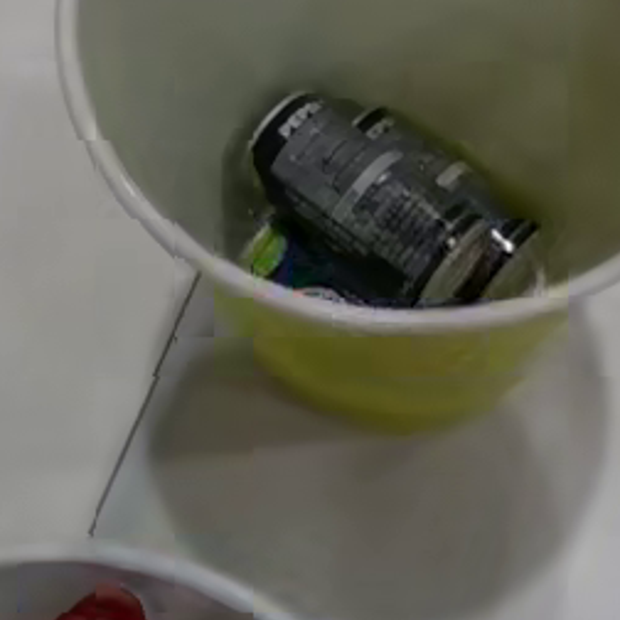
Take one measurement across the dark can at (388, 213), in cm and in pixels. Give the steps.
Actual size: about 6.7 cm
Edge pixels: (347, 259), (446, 150)
Apparent size = sqrt((446 - 347)^2 + (259 - 150)^2) = 147 px
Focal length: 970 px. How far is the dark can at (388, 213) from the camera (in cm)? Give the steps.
Distance = focal length * actual size / apparent size = 970 * 6.7 / 147 = 44.2 cm
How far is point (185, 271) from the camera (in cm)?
49.4
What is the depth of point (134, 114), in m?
0.327
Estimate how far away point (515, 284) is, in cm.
42.3
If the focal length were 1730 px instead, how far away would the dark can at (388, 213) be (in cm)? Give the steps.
Distance = focal length * actual size / apparent size = 1730 * 6.7 / 147 = 78.9 cm
